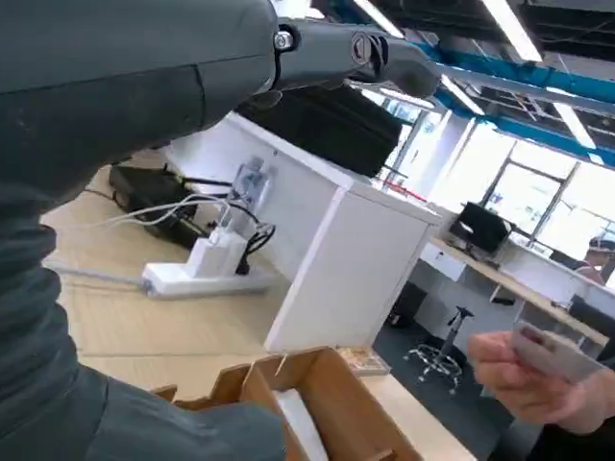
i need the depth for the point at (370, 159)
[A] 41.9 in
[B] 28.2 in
[B] 28.2 in

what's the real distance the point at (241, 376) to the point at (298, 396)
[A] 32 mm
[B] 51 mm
[B] 51 mm

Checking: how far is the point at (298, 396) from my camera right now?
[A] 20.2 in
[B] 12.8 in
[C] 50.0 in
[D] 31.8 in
[B] 12.8 in

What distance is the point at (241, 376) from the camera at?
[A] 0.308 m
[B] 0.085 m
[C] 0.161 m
[A] 0.308 m

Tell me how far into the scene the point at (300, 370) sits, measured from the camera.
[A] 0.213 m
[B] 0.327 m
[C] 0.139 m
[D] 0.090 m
[B] 0.327 m

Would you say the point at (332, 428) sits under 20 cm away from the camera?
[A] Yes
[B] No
[B] No

